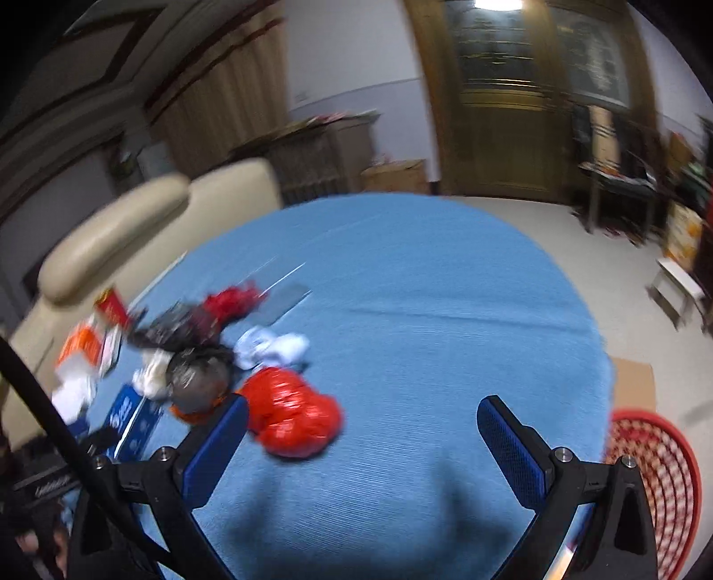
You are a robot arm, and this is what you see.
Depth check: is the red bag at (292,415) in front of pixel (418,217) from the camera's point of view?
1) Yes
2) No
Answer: 1
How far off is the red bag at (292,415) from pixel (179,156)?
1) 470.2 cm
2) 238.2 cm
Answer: 1
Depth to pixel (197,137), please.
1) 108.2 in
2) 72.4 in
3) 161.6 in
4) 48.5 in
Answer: 1
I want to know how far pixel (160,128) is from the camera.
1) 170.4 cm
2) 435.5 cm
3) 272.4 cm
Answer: 3
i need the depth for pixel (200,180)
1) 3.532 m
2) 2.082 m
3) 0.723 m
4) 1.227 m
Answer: 3
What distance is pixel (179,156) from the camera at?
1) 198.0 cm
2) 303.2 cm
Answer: 2
